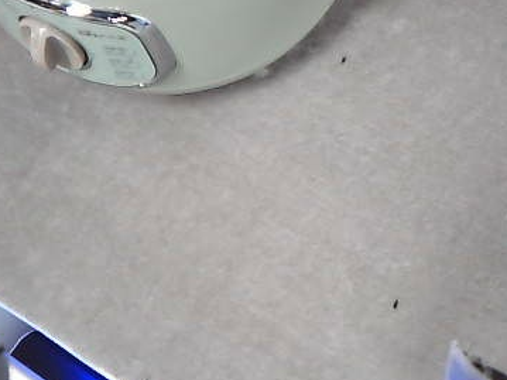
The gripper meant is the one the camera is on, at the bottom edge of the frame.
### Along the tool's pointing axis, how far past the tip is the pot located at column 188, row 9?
Approximately 22.8 centimeters.

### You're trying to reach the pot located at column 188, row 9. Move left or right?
From what I can see, left.

